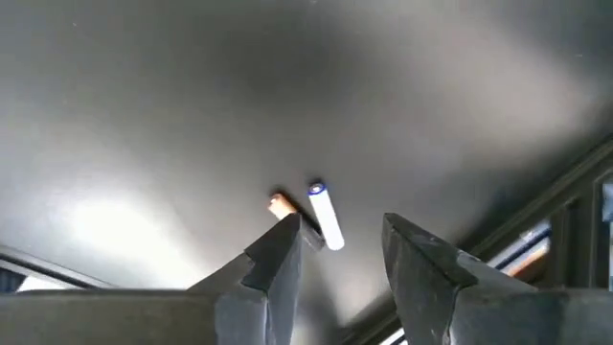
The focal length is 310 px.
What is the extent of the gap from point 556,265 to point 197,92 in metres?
0.200

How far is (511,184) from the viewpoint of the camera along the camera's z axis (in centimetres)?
18.1

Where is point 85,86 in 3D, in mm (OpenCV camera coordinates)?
(-100, -40, 138)

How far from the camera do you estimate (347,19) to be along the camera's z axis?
5.19 inches

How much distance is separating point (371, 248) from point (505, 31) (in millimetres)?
136

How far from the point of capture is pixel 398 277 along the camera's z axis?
0.289 ft

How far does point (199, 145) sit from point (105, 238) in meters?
0.087

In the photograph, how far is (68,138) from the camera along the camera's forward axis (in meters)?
0.150

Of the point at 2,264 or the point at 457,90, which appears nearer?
the point at 457,90

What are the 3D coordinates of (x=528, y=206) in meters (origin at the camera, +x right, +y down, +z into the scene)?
(0.134, 0.019, 0.187)

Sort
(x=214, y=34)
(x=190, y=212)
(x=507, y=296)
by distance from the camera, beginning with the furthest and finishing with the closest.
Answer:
(x=190, y=212), (x=214, y=34), (x=507, y=296)

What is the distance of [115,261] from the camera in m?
0.191

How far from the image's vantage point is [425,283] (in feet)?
0.233

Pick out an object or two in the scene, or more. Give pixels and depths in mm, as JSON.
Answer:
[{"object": "white battery", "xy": [326, 216], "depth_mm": 172}]

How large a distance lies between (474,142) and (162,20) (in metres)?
0.161

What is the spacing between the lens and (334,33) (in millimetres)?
134

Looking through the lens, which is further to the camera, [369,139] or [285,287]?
[369,139]

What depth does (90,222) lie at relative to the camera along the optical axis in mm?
176
